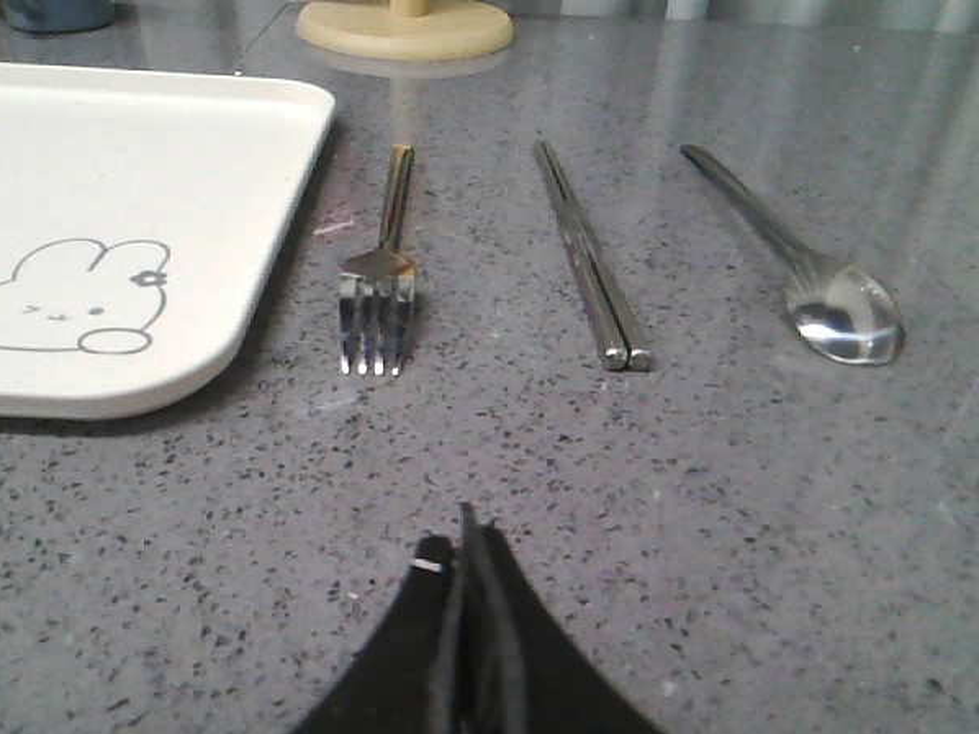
gripper-frame vertical shift to the tray at [115, 205] ... 2.2 centimeters up
gripper move toward the thin metal handle at [401, 154] ... 2.7 centimeters to the left, 3.5 centimeters up, 28.5 centimeters forward
the tray at [115, 205] lateral displacement ... 13.4 centimeters to the left
